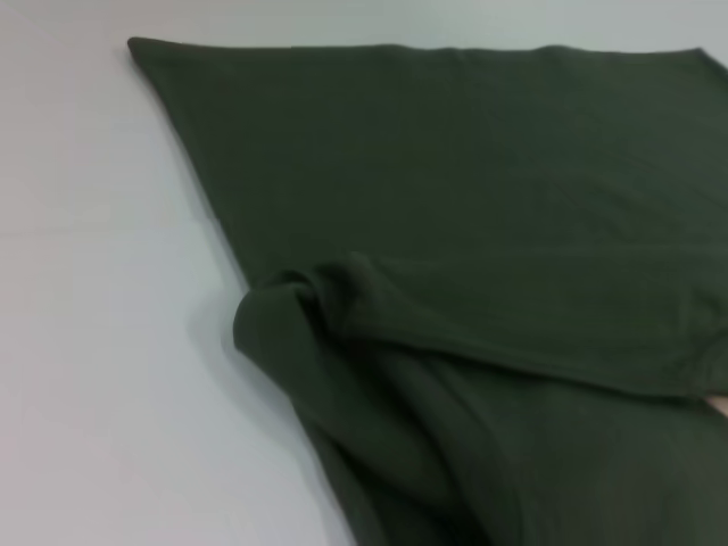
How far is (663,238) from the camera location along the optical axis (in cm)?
38.9

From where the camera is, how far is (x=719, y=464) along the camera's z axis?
0.274m

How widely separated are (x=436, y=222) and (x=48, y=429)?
0.206 metres

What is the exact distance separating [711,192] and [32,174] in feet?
1.276

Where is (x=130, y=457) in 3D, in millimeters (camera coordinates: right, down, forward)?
(-74, 59, 228)

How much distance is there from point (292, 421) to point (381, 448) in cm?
3.3

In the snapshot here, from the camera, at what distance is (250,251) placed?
1.020 feet

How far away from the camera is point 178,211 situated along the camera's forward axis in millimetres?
323

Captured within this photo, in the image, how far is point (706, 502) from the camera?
10.22 inches

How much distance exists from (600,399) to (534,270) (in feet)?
0.257

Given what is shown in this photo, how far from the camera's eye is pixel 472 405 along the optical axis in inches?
10.29

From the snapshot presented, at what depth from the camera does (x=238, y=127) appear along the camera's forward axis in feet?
1.258

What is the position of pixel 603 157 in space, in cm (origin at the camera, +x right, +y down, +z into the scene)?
(15.8, -7.6, 44.5)

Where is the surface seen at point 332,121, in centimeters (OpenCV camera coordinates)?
(-1.4, -9.2, 40.9)

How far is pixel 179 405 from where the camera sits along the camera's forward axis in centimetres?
24.6

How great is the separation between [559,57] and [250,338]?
0.406 metres

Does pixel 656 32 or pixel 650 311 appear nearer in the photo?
pixel 650 311

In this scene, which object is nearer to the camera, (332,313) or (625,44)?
(332,313)

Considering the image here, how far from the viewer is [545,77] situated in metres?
0.517

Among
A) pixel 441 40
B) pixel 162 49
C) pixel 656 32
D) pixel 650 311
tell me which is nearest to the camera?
pixel 650 311

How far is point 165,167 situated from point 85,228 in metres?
0.058

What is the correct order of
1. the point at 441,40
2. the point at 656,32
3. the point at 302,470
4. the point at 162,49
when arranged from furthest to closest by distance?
the point at 656,32
the point at 441,40
the point at 162,49
the point at 302,470

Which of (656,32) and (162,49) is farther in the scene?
(656,32)
